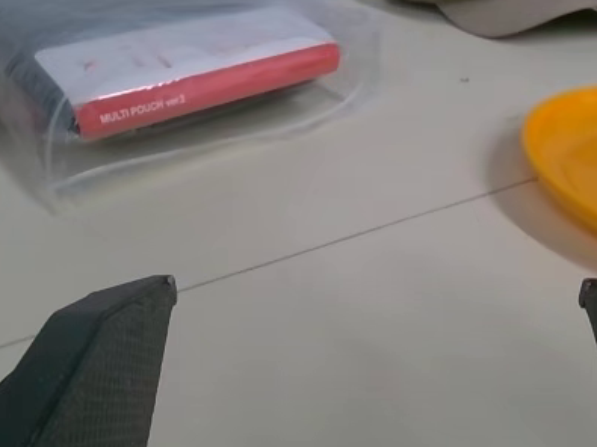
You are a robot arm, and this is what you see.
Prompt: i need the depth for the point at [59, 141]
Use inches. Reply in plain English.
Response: The distance between the lens and the point at [59, 141] is 12.6 inches.

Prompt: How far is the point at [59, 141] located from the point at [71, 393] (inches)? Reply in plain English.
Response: The direct distance between the point at [59, 141] and the point at [71, 393] works out to 11.0 inches.

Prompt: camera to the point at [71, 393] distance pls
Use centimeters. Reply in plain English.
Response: From the viewpoint of this photo, the point at [71, 393] is 6.5 centimeters away.

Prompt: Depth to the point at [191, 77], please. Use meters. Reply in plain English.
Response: In this image, the depth of the point at [191, 77] is roughly 0.335 meters.

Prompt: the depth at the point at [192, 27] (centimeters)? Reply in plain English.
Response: Measured from the camera, the point at [192, 27] is 37.4 centimeters away.

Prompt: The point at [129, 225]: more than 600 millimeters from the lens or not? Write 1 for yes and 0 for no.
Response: 0

